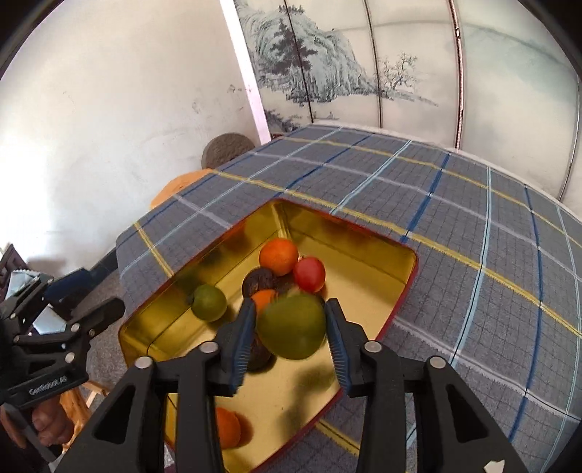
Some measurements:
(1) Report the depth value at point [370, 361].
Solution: 6.8 cm
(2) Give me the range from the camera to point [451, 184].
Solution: 29.7 cm
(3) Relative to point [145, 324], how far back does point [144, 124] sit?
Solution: 90.5 cm
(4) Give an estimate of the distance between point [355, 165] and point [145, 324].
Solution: 40.3 cm
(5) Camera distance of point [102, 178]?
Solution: 105.5 cm
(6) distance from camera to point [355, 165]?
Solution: 38.3 cm
